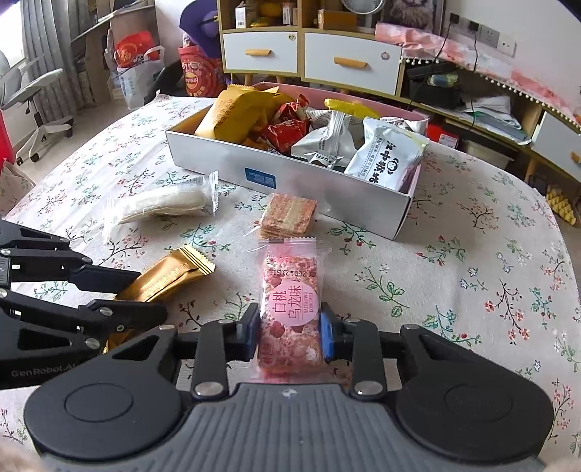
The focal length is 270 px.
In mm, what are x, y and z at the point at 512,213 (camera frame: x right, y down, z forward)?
(265, -40, 236)

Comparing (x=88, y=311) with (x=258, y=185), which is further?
(x=258, y=185)

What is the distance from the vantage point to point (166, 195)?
21.6 centimetres

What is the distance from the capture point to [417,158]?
0.657 feet

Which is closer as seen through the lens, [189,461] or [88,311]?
[189,461]

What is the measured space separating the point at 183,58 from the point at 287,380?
1511mm

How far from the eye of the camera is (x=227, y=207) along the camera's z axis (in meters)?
0.232

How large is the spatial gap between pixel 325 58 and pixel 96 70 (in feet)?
6.224

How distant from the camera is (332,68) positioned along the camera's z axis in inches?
33.09

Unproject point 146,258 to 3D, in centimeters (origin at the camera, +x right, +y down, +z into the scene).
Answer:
(-11.7, 0.9, 20.1)

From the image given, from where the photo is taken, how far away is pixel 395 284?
0.596ft

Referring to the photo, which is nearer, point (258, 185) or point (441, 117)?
point (258, 185)

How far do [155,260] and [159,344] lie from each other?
0.144 metres

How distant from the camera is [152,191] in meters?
0.219

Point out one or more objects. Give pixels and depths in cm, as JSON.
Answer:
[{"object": "pink cake", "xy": [291, 312], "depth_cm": 12.6}]

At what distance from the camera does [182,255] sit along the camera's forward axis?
0.183m

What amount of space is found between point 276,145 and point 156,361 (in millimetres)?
243

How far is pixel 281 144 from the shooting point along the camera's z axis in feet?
0.876
